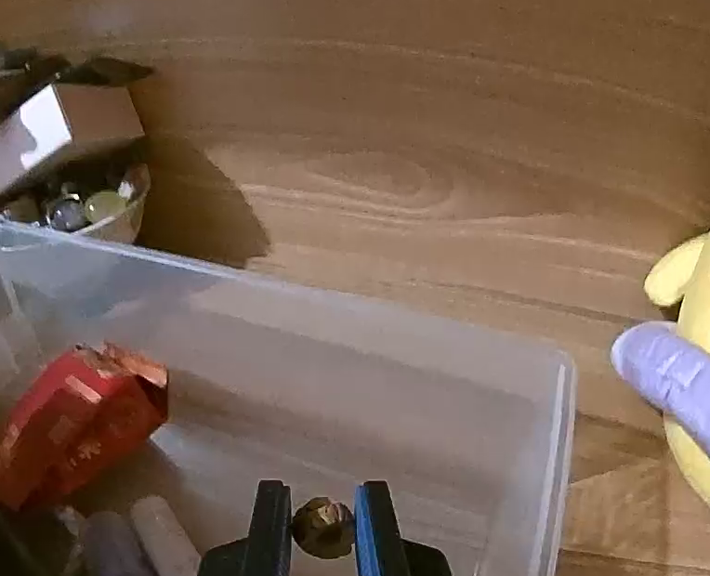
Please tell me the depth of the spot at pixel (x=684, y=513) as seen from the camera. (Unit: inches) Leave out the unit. 8.0
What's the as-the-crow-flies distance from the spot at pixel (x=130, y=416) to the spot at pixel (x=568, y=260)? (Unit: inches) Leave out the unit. 9.3
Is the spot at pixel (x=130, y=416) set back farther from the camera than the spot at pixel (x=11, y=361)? no
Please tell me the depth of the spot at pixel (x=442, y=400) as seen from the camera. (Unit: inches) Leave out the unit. 7.6
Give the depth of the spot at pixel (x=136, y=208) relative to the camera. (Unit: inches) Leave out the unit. 11.4
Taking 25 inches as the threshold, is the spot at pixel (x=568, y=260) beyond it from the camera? no
